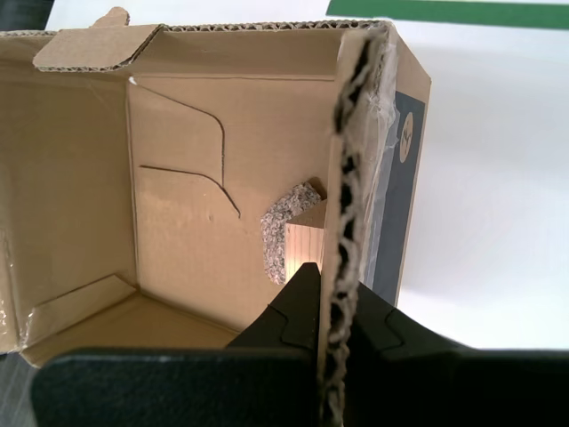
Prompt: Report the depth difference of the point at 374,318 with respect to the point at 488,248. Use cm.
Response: approximately -17.4 centimeters

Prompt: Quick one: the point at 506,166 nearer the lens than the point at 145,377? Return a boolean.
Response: false

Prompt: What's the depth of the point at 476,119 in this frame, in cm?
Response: approximately 25.0 centimeters

